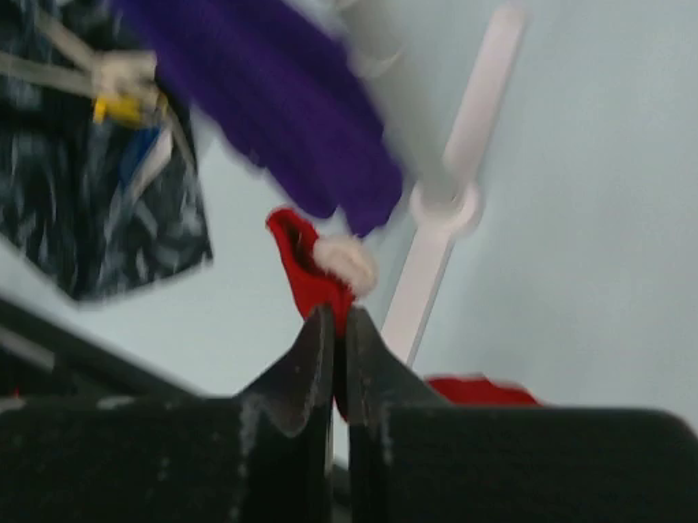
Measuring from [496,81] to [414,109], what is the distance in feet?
0.643

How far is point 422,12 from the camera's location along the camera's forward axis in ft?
1.583

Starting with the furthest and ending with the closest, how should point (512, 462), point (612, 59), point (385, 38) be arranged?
point (612, 59), point (385, 38), point (512, 462)

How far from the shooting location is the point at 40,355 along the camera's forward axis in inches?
21.26

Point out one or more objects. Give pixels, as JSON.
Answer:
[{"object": "red sock", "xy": [309, 268]}]

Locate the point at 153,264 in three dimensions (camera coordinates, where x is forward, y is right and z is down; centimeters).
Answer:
(52.3, -19.1, 0.0)

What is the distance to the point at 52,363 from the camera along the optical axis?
1.754ft

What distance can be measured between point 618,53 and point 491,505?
1.591 feet

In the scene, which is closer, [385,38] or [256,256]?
[385,38]

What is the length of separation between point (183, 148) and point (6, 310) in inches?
10.85

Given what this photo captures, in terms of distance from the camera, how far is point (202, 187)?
526 millimetres

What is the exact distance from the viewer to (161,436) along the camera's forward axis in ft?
0.118

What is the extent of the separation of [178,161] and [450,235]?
0.900 feet

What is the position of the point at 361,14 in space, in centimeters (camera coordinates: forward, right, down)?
(21.0, 0.5, -10.0)

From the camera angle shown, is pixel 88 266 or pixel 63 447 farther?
pixel 88 266

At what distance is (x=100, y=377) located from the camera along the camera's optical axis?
0.522 metres

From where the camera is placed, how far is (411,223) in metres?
0.441

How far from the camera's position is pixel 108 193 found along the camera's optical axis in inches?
20.88
